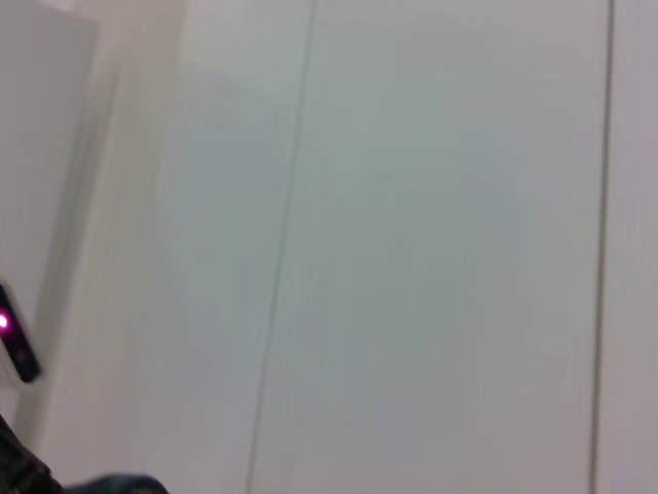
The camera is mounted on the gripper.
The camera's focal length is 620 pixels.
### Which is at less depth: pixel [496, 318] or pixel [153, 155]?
pixel [496, 318]

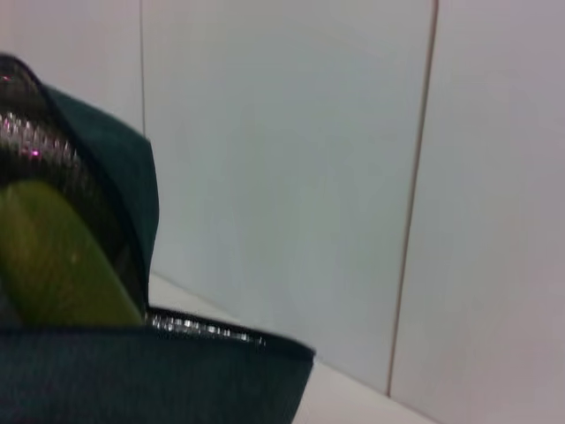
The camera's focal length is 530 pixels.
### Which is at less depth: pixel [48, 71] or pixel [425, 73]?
pixel [425, 73]

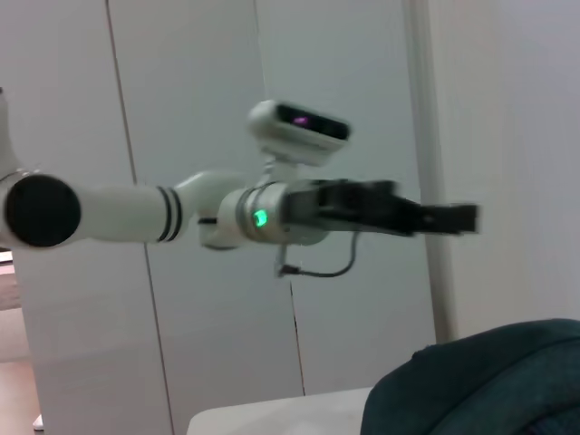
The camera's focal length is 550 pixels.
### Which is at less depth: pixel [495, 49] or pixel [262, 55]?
pixel [495, 49]

